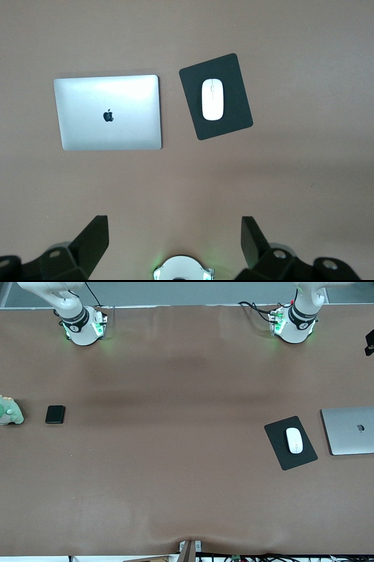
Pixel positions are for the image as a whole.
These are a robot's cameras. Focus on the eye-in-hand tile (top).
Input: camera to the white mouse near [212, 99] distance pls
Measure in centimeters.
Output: 61.5 centimeters or so.
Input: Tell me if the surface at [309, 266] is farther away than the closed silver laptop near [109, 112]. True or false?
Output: False
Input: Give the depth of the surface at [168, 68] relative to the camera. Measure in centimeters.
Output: I'd say 62.7 centimeters.
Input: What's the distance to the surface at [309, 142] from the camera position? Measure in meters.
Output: 0.644 meters.
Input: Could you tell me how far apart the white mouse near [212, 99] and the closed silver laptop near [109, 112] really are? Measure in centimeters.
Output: I get 29.5 centimeters.
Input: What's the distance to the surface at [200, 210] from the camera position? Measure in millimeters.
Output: Around 703 millimeters.
